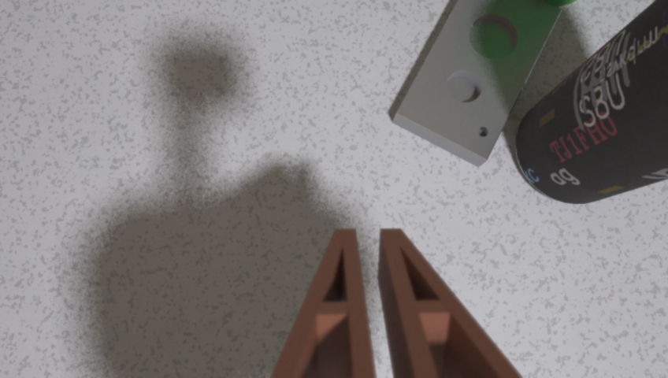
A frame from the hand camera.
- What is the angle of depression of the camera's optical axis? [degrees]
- 79°
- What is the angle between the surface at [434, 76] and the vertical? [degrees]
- 90°
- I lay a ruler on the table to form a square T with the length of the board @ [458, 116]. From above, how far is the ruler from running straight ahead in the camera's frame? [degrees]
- 61°
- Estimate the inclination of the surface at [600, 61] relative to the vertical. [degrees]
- 0°
